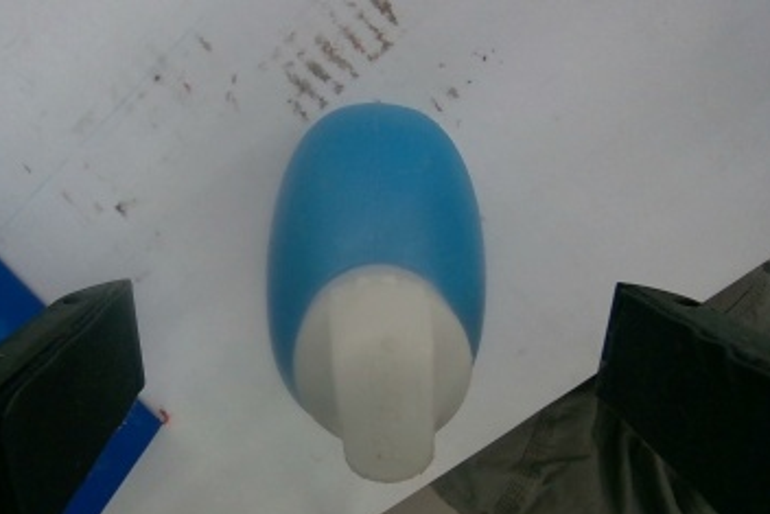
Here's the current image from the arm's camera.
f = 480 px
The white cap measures 3.2 cm across.
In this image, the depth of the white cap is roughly 8.1 cm.
